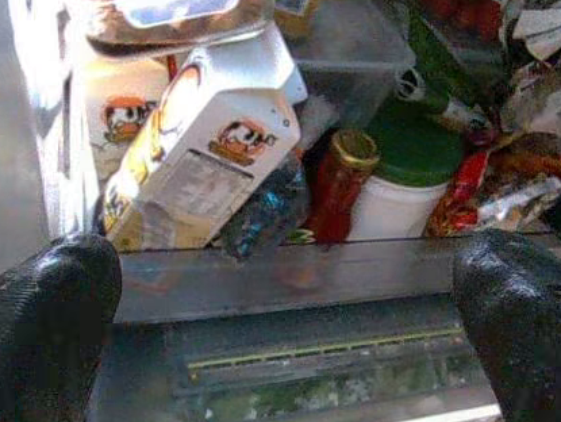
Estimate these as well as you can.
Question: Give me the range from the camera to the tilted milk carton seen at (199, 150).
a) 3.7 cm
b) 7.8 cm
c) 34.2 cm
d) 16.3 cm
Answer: c) 34.2 cm

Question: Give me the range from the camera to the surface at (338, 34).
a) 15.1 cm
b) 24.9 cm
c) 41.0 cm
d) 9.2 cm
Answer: c) 41.0 cm

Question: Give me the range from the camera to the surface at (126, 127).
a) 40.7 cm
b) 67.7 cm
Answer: a) 40.7 cm

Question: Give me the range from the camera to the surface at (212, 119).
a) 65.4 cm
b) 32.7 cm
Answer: b) 32.7 cm

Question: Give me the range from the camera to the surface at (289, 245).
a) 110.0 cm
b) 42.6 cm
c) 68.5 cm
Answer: b) 42.6 cm

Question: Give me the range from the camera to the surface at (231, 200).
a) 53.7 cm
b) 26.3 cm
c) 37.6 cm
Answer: c) 37.6 cm

